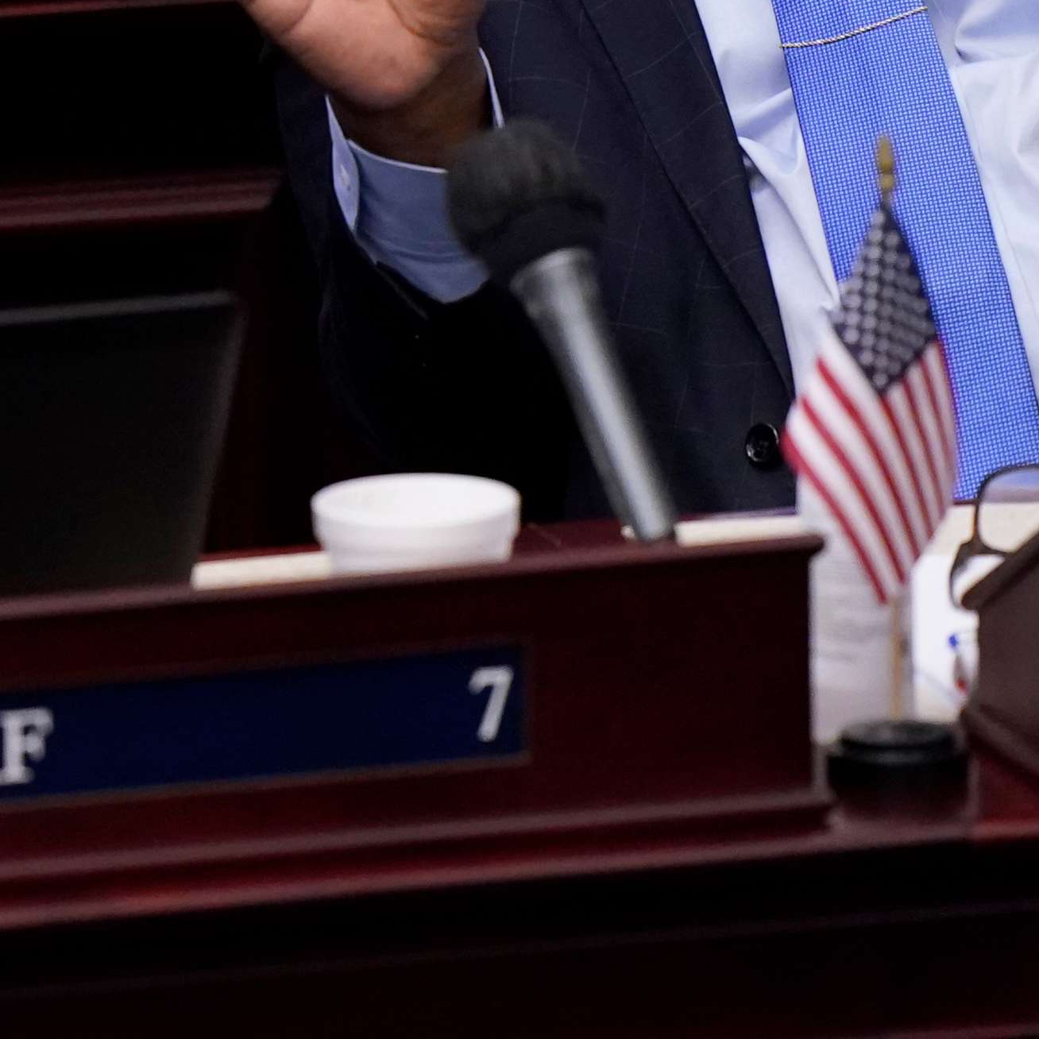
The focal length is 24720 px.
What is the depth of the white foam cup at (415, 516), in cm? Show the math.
Endpoints: (312, 525), (519, 514)
Real size ≈ 9.8 cm
Size in the image = √((519 − 312)² + (525 − 514)²) = 207 px
Distance from the camera = focal length × real size ÷ size in the image = 24720 × 9.8 ÷ 207 = 1170.3 cm
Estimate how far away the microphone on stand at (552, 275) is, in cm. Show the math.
Endpoints: (454, 153), (674, 537)
Real size ≈ 21.0 cm
Size in the image = √((674 − 454)² + (537 − 153)²) = 443 px
Distance from the camera = focal length × real size ÷ size in the image = 24720 × 21.0 ÷ 443 = 1171.8 cm
